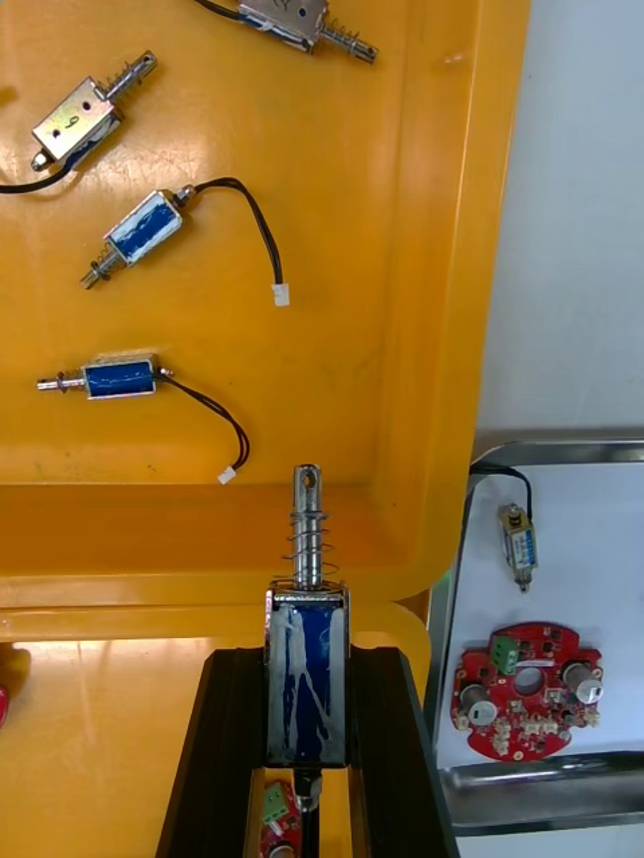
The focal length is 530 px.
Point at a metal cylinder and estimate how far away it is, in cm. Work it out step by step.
Pixel: (577, 677)
Endpoints: (574, 692), (592, 674)
Span in pixels = √((592 − 574)² + (692 − 674)²) = 25 px
Actual span ≈ 1.5 cm
Distance from the camera = focal length × actual span ÷ span in pixels = 530 × 1.5 ÷ 25 = 31.8 cm
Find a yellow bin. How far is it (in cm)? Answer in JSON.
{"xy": [385, 212], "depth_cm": 22.5}
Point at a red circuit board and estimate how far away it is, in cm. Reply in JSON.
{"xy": [546, 719], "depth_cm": 31.0}
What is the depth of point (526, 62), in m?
0.213
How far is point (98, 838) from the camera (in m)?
0.327
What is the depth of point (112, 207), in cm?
21.5
